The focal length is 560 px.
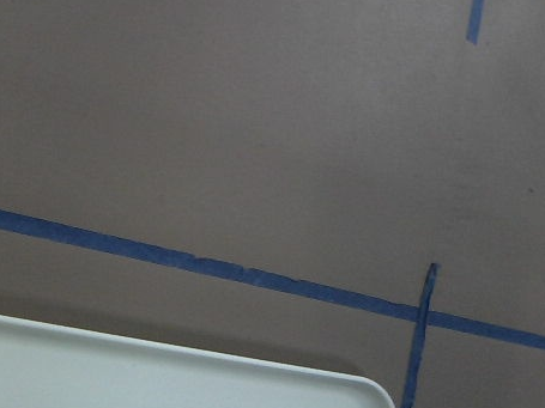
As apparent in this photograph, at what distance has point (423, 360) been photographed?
15.26 inches

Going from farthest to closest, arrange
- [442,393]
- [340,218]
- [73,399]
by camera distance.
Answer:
[442,393] > [340,218] > [73,399]

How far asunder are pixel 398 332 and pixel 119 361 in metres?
0.184

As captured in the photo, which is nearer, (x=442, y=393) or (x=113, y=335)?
(x=113, y=335)

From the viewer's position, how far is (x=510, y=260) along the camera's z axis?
423mm

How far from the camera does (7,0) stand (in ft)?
0.968

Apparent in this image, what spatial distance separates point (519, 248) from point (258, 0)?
26.3 cm

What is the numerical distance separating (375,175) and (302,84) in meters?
0.079

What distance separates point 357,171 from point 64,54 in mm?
198

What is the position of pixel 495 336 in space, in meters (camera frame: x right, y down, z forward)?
(0.160, 0.095, 0.413)

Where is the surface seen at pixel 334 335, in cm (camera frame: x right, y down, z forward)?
(4.0, 8.4, 36.2)

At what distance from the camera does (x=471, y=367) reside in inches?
15.88

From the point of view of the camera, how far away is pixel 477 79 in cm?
42.0

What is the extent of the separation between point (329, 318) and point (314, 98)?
5.63 inches

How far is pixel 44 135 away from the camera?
299 millimetres

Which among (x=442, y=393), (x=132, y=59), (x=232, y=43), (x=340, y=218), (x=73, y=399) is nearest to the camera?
(x=73, y=399)

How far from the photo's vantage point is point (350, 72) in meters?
0.378

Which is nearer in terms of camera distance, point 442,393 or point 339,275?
point 339,275

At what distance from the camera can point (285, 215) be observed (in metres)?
0.353

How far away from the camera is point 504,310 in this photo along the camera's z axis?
1.373 ft

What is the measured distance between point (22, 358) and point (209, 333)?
0.102m

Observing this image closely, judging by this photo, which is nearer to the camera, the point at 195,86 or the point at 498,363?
the point at 195,86

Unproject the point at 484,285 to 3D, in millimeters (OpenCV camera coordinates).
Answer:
(152, 58, 412)
